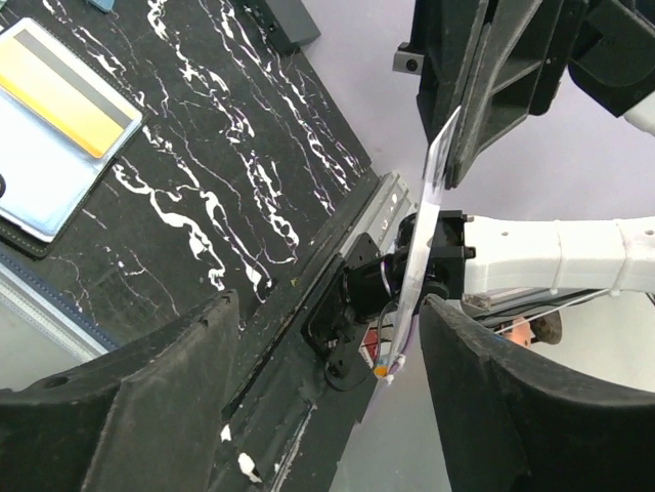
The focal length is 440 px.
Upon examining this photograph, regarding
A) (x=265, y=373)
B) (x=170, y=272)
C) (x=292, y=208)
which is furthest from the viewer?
(x=292, y=208)

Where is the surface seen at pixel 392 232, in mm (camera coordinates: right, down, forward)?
(96, -20, 656)

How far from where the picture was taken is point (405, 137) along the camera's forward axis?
69.1cm

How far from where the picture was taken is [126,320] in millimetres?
301

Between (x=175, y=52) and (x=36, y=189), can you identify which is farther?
(x=175, y=52)

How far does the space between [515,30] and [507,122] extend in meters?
0.046

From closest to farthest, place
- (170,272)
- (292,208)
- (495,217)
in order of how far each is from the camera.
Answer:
(170,272), (292,208), (495,217)

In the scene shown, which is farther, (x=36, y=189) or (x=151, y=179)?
(x=151, y=179)

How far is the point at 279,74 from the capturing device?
1.872 ft

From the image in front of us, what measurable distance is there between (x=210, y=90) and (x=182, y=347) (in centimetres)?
40.8

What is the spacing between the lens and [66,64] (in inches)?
12.48

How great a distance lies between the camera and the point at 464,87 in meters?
0.155

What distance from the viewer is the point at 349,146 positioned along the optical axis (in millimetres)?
649

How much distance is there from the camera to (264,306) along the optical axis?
0.405 m

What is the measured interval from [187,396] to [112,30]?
0.387 meters

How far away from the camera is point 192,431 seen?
4.09 inches

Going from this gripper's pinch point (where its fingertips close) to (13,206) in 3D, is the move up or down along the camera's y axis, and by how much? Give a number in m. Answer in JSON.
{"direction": "up", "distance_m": 0.043}

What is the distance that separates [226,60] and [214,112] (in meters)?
0.083

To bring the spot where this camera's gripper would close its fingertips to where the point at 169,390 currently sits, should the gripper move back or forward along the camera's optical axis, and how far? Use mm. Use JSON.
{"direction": "back", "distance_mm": 60}

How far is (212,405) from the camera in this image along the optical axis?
120 millimetres

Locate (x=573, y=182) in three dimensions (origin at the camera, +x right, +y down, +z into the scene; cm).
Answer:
(36.3, -9.3, 64.4)

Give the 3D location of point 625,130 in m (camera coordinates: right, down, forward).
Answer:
(0.403, -0.155, 0.586)

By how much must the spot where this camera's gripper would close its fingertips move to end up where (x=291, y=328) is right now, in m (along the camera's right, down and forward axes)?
(-0.034, 0.060, 0.276)

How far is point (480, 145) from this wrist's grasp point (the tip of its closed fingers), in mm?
90

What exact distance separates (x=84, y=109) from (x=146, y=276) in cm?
12.7

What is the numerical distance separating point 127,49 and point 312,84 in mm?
292

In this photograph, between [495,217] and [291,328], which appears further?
[495,217]
